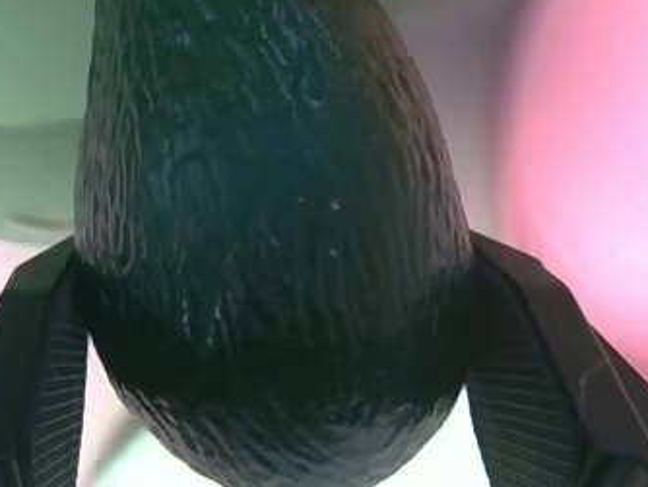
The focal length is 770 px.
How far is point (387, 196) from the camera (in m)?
0.094
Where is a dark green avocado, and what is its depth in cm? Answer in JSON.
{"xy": [274, 239], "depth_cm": 9.2}
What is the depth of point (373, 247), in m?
0.093
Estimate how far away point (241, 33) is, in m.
0.094
